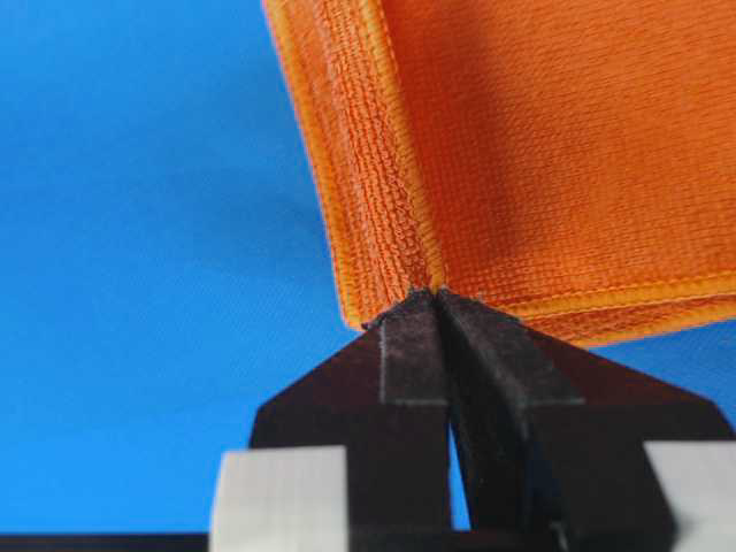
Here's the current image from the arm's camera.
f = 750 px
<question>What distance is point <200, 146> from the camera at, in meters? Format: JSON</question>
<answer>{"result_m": 0.220}</answer>
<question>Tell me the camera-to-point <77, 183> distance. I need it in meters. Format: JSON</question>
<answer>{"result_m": 0.236}</answer>
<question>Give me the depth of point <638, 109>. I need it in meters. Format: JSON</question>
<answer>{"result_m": 0.189}</answer>
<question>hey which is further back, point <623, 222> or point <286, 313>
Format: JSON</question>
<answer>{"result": "point <286, 313>"}</answer>
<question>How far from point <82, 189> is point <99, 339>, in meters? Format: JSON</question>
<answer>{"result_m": 0.048}</answer>
